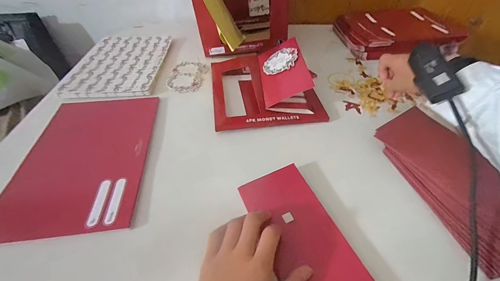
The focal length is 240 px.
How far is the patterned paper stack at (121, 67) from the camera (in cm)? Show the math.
Edges: (55, 92), (172, 38)
True span ~ 29.0 cm
Span in the image = sqrt((172 - 55)**2 + (92 - 38)**2) = 129 px
Depth = focal length * true span / span in the image = 240 * 29.0 / 129 = 54.0 cm
